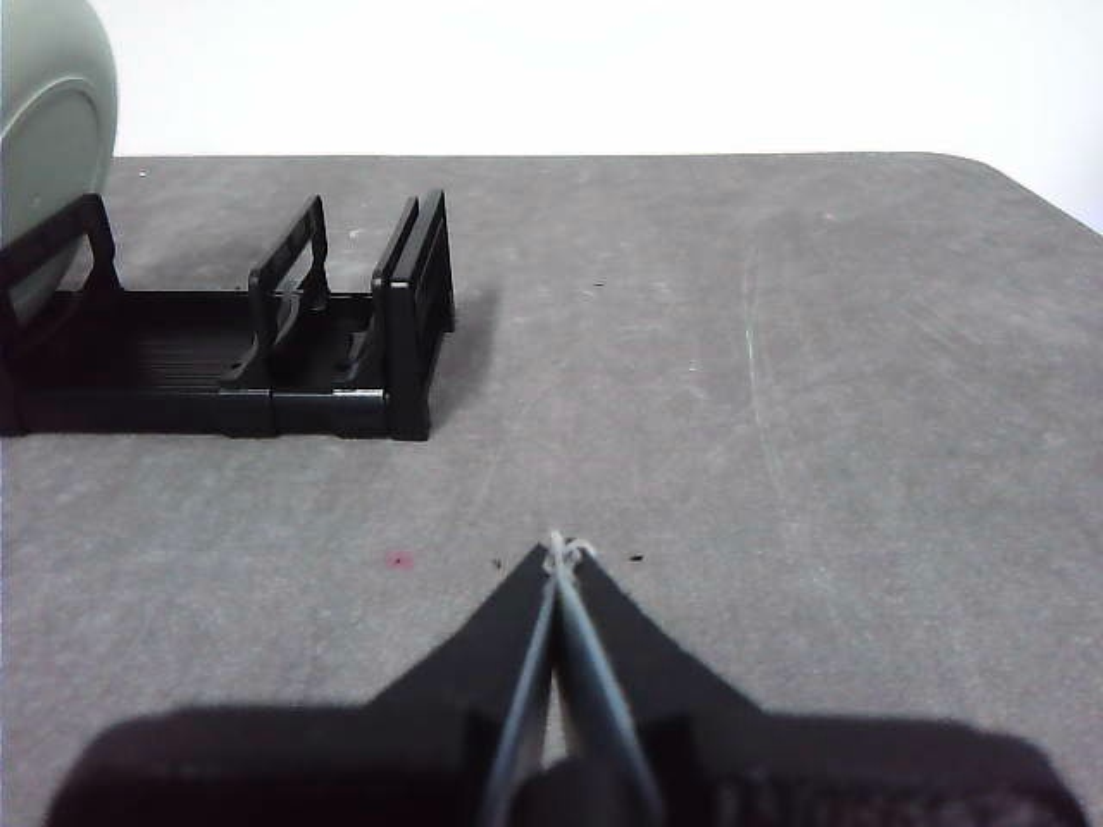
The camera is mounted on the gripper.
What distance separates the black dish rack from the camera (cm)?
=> Judging by eye, the black dish rack is 37.3 centimetres from the camera.
